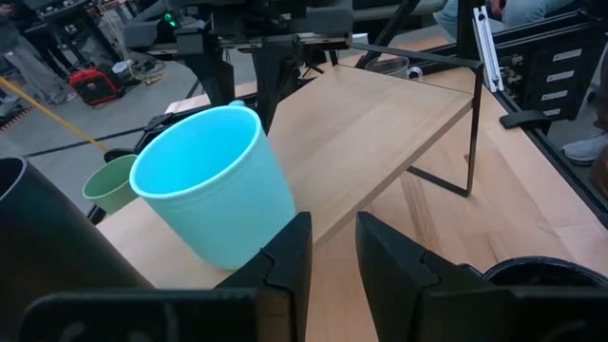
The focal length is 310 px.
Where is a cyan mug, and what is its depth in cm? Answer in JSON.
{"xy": [214, 139], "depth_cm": 22.4}
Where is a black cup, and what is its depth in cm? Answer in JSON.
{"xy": [60, 257], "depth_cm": 14.5}
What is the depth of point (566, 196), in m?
0.353
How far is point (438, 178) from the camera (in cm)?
42.3
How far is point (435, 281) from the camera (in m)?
0.060
